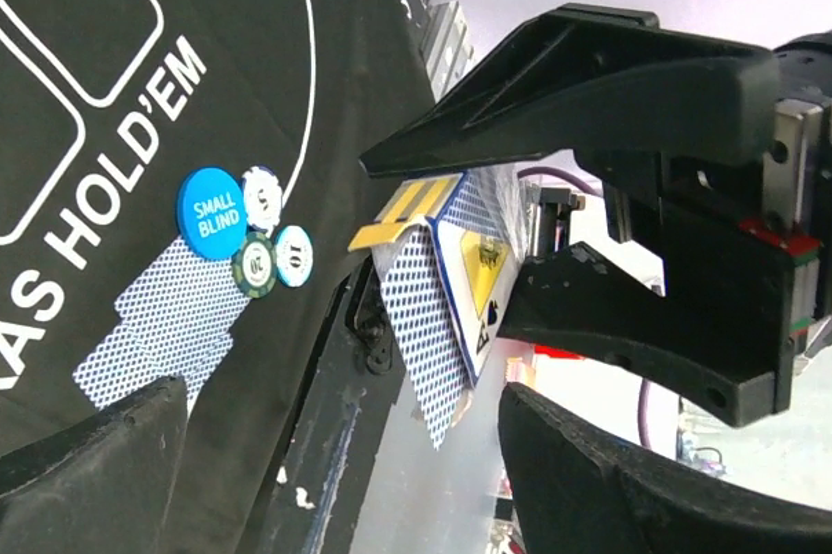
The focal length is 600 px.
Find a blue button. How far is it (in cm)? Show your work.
Pixel: (215, 212)
Opposite edges: (211, 167), (211, 261)
Size in the image = 261 - 167 = 94 px
True size ~ 5.1 cm
Depth = focal length * true size / size in the image = 600 * 5.1 / 94 = 32.6 cm
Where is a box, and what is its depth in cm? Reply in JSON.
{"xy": [449, 299], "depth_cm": 17.9}
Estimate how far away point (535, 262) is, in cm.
25.0
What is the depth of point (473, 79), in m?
0.203
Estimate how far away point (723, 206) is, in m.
0.172
